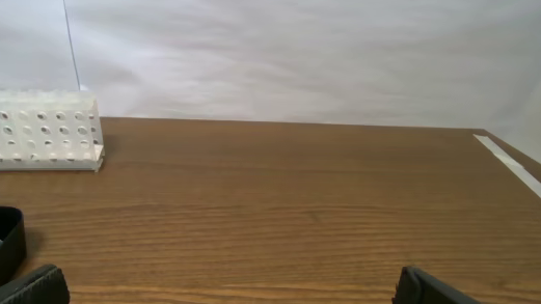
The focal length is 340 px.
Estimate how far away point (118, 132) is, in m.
0.56
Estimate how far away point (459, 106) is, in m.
0.63
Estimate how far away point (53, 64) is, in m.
0.56
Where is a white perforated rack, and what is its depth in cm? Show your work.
Location: (8, 131)
Edge pixels: (16, 91), (17, 169)
Apparent size = sqrt((17 - 16)^2 + (169 - 91)^2) = 78 px
Real size: about 10.0 cm
Depth = focal length * real size / apparent size = 340 * 10.0 / 78 = 43.6 cm
